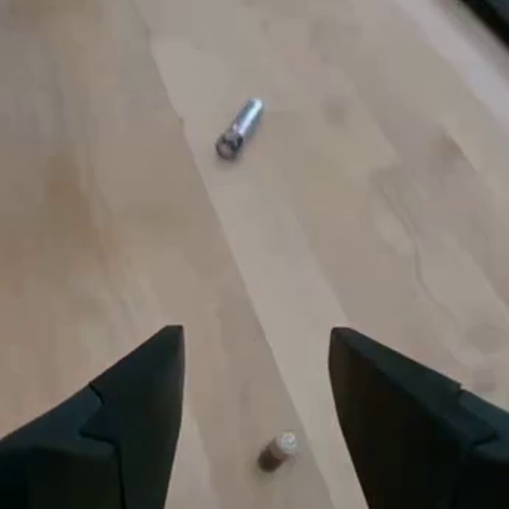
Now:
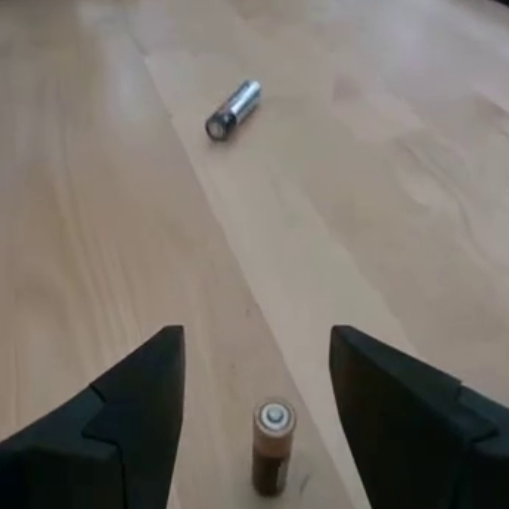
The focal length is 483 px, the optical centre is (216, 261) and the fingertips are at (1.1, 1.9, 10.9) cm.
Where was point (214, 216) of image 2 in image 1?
[227, 237]
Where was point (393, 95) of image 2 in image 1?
[375, 123]
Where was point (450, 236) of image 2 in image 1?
[406, 275]
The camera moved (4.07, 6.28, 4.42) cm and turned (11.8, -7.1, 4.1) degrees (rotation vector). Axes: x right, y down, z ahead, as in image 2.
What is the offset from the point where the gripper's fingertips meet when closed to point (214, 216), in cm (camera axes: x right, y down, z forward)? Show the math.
Match in image 1: (227, 237)
Lens distortion: small
Without the rotation = (227, 237) rotated by (-11.8, 7.1, -4.1) degrees = (290, 334)
Disparity in y = 334 - 216 = 118 px
Pixels from centre = 334 - 261 = 73 px
Depth = (focal length * move down - pixels from centre * move ahead) / disparity = (483 * 6.28 - 73 * 4.42) / 118 = (3033.24 - 322.66) / 118 = 2710.58 / 118 = 23.0 cm
Right of the camera = (x - centre x) * depth / focal length = (214 - 216) * 23.0 / 483 = -0.1 cm
Down from the camera = (y - centre y) * depth / focal length = (216 - 261) * 23.0 / 483 = -2.1 cm
Offset = (right, down, depth) - fingertips = (-0.1, -2.1, 23.0) - (1.1, 1.9, 10.9) = (-1.2, -4.0, 12.1) cm
Would the fingertips close on that exact spot? no
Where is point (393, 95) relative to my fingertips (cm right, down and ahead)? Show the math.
Match in image 1: (375, 123)
Lens distortion: small
Without the rotation = (375, 123) rotated by (-11.8, 7.1, -4.1) degrees = (430, 209)
Disparity in y = 209 - 95 = 114 px
Pixels from centre = 209 - 261 = -52 px
Depth = (focal length * move down - pixels from centre * move ahead) / disparity = (483 * 6.28 - (-52) * 4.42) / 114 = (3033.24 - (-229.84)) / 114 = 3263.08 / 114 = 28.6 cm
Right of the camera = (x - centre x) * depth / focal length = (393 - 216) * 28.6 / 483 = 10.5 cm
Down from the camera = (y - centre y) * depth / focal length = (95 - 261) * 28.6 / 483 = -9.8 cm
Offset = (right, down, depth) - fingertips = (10.5, -9.8, 28.6) - (1.1, 1.9, 10.9) = (9.4, -11.7, 17.7) cm
Would the fingertips close on that exact spot? no
